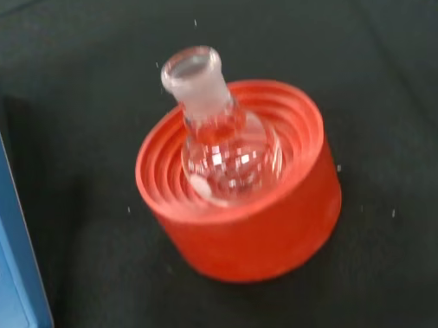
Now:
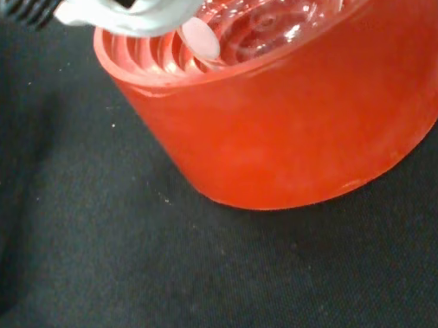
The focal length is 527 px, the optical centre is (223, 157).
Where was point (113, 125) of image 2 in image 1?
[129, 209]
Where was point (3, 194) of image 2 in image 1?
[51, 252]
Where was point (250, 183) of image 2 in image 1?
[224, 268]
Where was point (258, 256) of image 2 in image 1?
[226, 309]
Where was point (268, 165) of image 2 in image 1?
[235, 261]
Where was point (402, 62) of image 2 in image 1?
[309, 212]
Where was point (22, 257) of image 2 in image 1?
[71, 299]
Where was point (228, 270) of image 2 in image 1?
[208, 317]
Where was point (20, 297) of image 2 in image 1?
[73, 326]
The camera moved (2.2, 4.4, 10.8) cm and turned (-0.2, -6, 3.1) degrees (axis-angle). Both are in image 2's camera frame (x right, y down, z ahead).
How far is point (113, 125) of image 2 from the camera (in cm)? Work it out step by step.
Match in image 1: (129, 209)
Lens distortion: small
Without the rotation = (129, 209) rotated by (0.2, 6, -3.1) degrees = (188, 210)
Disparity in y = 210 - 125 = 85 px
Pixels from centre = 210 - 157 = 53 px
Depth = (focal length · move down - pixels from centre · move ahead) / disparity = (527 · 4.4 - 53 · 10.8) / 85 = (2318.8 - 572.4) / 85 = 1746.4 / 85 = 20.5 cm
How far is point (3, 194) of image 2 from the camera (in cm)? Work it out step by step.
Match in image 1: (51, 252)
Lens distortion: small
Without the rotation = (51, 252) rotated by (0.2, 6, -3.1) degrees = (115, 255)
Disparity in x = 115 - 3 = 112 px
Pixels from centre = 115 - 223 = -108 px
Depth = (focal length · move right - pixels from centre · move ahead) / disparity = (527 · 2.2 - (-108) · 10.8) / 112 = (1159.4 - (-1166.4)) / 112 = 2325.8 / 112 = 20.8 cm
